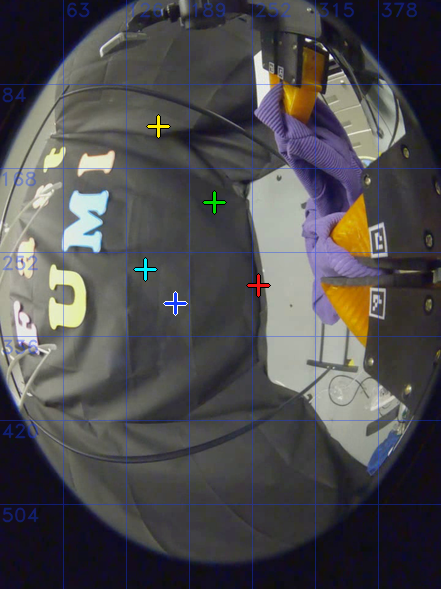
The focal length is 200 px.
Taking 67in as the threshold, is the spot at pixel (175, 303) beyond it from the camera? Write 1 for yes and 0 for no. 0
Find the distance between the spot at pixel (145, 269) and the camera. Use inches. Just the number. 32.2
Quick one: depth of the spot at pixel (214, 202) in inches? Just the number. 40.4
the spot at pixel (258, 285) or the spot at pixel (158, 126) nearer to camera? spot at pixel (158, 126)
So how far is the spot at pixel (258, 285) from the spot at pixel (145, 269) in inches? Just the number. 31.4
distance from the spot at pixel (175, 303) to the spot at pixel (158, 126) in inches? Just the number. 40.4
